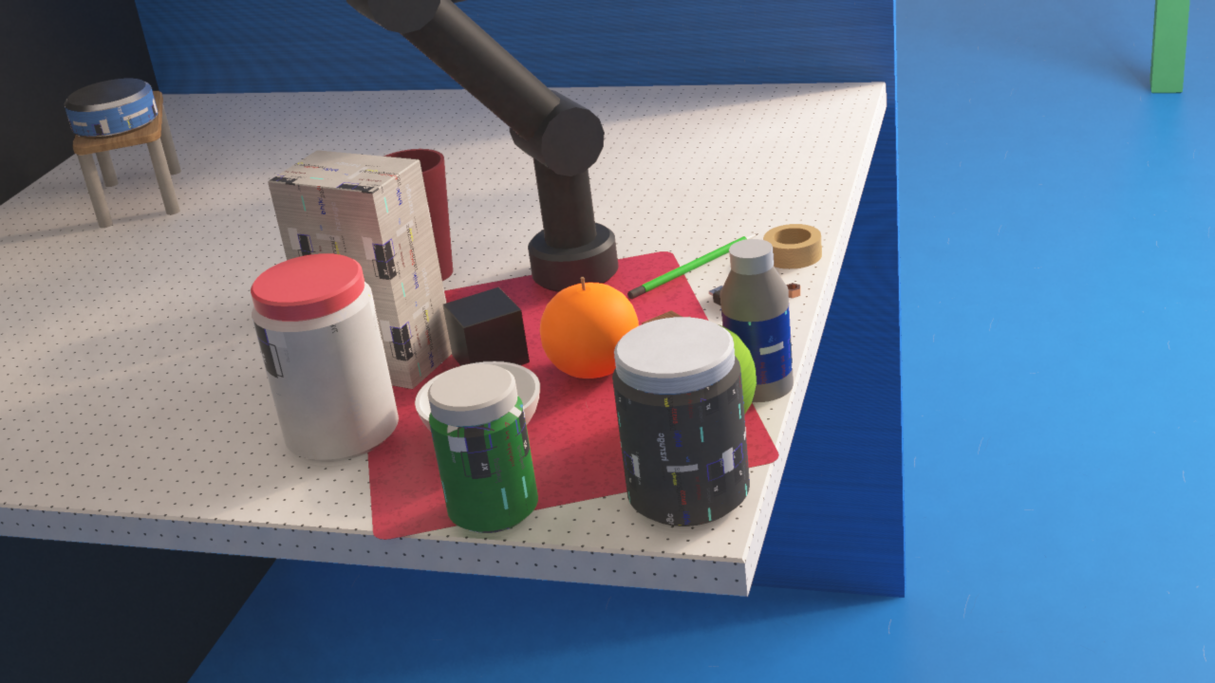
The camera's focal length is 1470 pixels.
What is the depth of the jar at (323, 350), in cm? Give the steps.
True size ~ 14.6 cm
Edges: (300, 257), (350, 458)
Apparent size = sqrt((350 - 300)**2 + (458 - 257)**2) = 207 px
Distance = focal length * true size / apparent size = 1470 * 14.6 / 207 = 103.7 cm
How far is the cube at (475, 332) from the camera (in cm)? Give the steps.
True size ~ 5.8 cm
Edges: (449, 337), (523, 323)
Apparent size = sqrt((523 - 449)**2 + (337 - 323)**2) = 75 px
Distance = focal length * true size / apparent size = 1470 * 5.8 / 75 = 113.7 cm
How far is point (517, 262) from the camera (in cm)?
130.4
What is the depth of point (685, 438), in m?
0.896
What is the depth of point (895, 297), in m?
1.721
